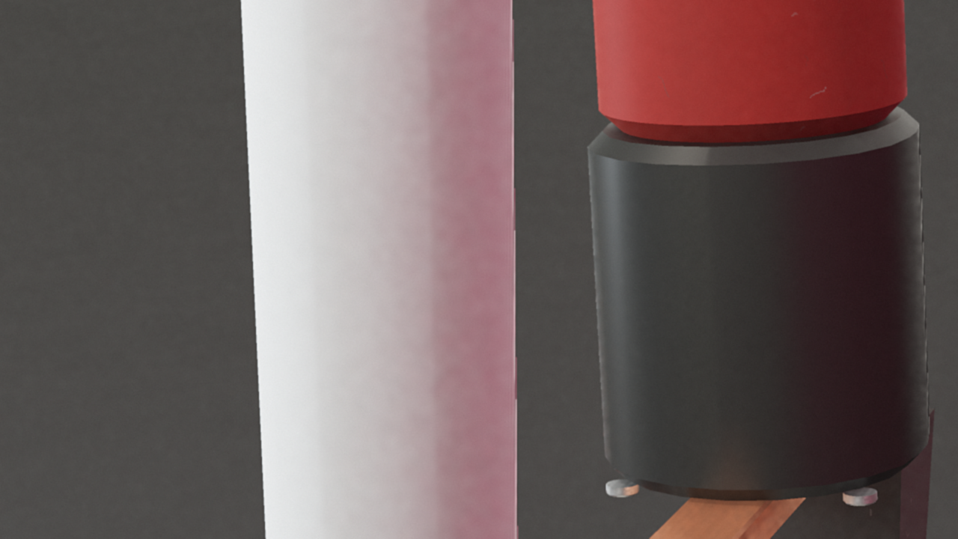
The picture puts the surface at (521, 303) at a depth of 191 cm.
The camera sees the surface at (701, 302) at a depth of 44 cm.
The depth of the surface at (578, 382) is 172 cm.
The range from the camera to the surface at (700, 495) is 45 cm.
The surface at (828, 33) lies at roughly 44 cm from the camera.
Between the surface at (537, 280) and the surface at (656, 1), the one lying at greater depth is the surface at (537, 280).
